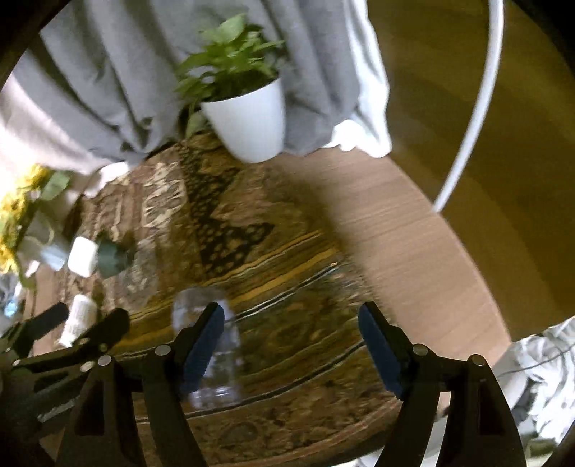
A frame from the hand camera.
Checking: how far is the spot at 169,293 from my camera right now, in centimetres?
In this image, the depth of the spot at 169,293 is roughly 28.0 centimeters.
Any idea how far the spot at 316,254 is from the spot at 355,117, in centimetres?
The estimated distance from the spot at 355,117 to the spot at 316,254 is 28.9 centimeters.
If I'm looking through this camera, how far away is the spot at 291,234, in centimetres?
The distance between the lens and the spot at 291,234 is 30.4 centimeters.
Which one is more distant from the lens: the spot at 355,117 or the spot at 455,116?
Seen from the camera, of the spot at 355,117 and the spot at 455,116 the further one is the spot at 355,117.
Need depth of the spot at 375,337 from the camera. Give it in centimetres.
The camera sees the spot at 375,337 at a depth of 8.7 centimeters.
What's the distance from my viewpoint to the spot at 316,254, in centimetres?
The photo places the spot at 316,254 at a depth of 28.3 centimeters.
